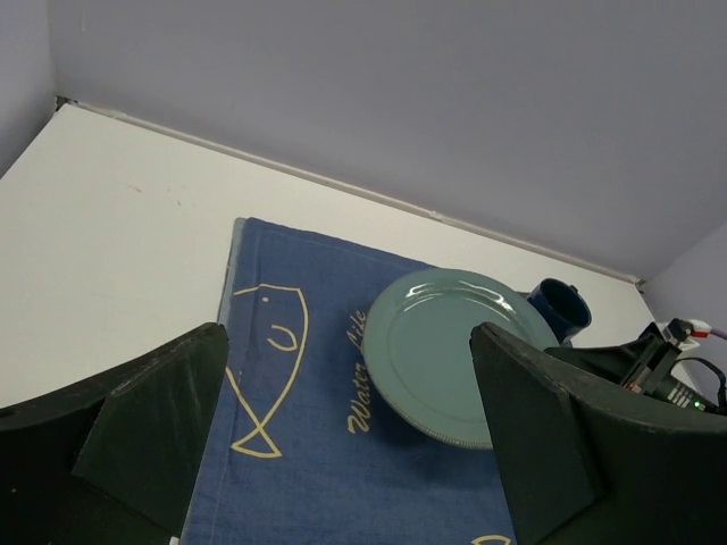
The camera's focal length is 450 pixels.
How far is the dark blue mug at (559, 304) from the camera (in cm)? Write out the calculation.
Actual size ≈ 8.7 cm
Endpoints: (542, 281), (579, 331)
Apparent size = √((579 - 542)² + (331 - 281)²) = 62 px
Distance = focal length · actual size / apparent size = 450 · 8.7 / 62 = 63.1 cm
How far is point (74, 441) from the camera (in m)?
0.073
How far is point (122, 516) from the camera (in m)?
0.087
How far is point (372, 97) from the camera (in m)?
0.655
